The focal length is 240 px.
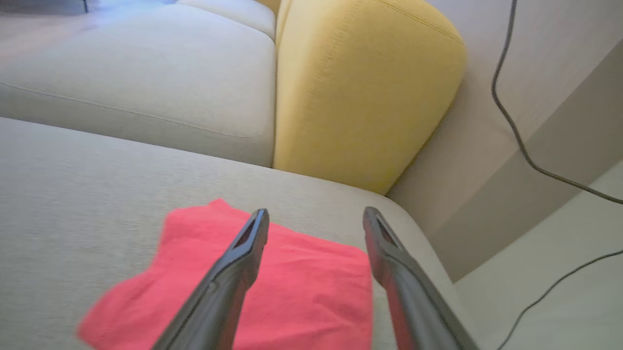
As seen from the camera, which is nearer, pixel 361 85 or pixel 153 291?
pixel 153 291

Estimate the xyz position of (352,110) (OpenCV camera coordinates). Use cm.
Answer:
(7.7, -16.1, 45.9)

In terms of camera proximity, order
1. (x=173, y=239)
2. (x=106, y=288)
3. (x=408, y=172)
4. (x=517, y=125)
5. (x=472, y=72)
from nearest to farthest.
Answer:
1. (x=106, y=288)
2. (x=173, y=239)
3. (x=517, y=125)
4. (x=472, y=72)
5. (x=408, y=172)

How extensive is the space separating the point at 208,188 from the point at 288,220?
0.418 feet

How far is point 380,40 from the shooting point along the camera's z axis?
1.299 feet

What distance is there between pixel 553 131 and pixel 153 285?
55.2cm

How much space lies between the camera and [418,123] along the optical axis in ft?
1.565

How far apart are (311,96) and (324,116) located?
0.047 m

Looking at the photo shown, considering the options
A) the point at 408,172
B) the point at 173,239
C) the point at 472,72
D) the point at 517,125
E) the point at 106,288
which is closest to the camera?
the point at 106,288

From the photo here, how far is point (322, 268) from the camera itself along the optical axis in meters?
0.276

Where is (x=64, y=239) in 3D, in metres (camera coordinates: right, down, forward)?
(-0.245, 0.044, 0.227)

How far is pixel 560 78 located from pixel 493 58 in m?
0.131

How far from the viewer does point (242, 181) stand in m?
0.389

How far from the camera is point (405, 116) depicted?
1.527 ft

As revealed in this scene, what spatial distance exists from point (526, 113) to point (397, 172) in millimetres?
251

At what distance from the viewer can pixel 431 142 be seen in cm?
54.1

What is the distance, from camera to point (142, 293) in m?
0.210

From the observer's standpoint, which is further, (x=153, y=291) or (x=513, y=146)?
(x=513, y=146)

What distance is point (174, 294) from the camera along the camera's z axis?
214mm

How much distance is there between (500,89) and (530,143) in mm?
112

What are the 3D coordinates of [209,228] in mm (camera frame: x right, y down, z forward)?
(-120, 40, 280)

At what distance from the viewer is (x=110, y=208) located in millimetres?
271

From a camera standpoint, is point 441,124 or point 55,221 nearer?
point 55,221
